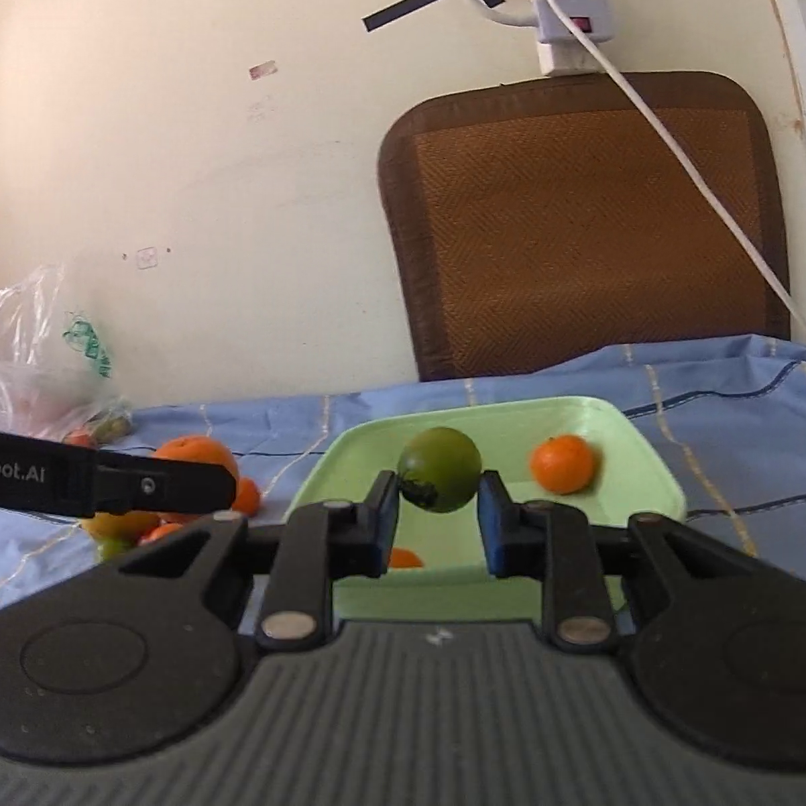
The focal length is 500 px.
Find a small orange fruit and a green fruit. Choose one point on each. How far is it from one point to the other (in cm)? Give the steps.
Small orange fruit: pixel (564, 462), depth ≈ 28.4 cm
Green fruit: pixel (440, 468), depth ≈ 13.8 cm
Difference across the image ≈ 8.0 cm
Depth difference = 28.4 - 13.8 = 14.6 cm
Distance = sqrt(difference across the image^2 + depth difference^2) = sqrt(8.0^2 + 14.6^2) = 16.6 cm
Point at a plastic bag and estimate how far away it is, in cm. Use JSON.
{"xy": [38, 365], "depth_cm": 50.8}
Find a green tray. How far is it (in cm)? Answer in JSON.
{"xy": [452, 586], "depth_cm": 17.2}
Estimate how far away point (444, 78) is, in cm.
42.8
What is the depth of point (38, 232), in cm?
55.6
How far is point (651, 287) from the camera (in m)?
0.435
